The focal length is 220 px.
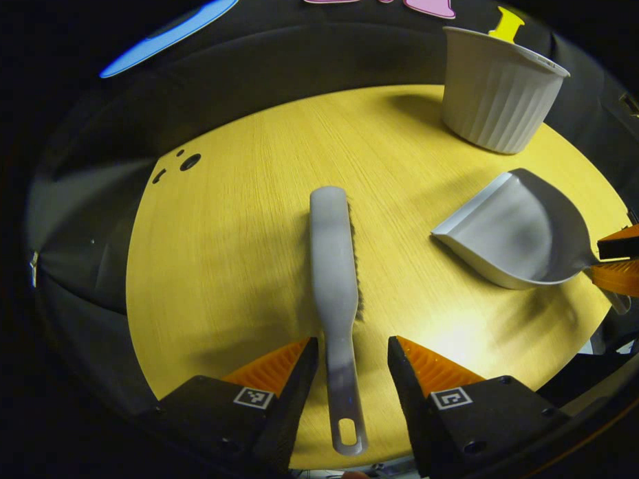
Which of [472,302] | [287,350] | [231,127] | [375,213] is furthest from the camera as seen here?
[231,127]

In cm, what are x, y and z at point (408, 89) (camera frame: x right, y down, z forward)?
(19.0, -40.8, 37.4)

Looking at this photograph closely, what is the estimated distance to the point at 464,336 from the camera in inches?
5.82

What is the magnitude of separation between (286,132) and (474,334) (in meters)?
0.409

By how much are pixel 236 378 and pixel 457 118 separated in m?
0.412

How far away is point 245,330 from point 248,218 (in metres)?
0.139

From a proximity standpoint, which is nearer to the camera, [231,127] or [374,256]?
[374,256]

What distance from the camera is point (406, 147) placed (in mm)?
268

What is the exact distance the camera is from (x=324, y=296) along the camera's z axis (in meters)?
0.139

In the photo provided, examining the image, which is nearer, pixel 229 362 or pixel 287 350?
pixel 287 350

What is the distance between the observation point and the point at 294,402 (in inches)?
2.89

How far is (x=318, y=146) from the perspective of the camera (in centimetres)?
29.4

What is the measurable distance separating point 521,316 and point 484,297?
58mm

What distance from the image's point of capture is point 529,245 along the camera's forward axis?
169mm

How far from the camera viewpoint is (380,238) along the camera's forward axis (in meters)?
0.206

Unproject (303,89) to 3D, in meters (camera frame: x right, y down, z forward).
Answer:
(-0.050, -0.360, 0.366)

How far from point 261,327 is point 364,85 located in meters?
0.554

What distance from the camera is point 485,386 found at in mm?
52

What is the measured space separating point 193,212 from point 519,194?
0.446 meters

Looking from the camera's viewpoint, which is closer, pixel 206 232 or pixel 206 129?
pixel 206 232

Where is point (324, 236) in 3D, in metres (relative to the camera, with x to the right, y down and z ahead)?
(0.003, -0.003, 0.156)

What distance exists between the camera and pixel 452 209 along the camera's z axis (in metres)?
0.209

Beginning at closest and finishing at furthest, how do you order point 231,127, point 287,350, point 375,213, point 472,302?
point 287,350 → point 472,302 → point 375,213 → point 231,127
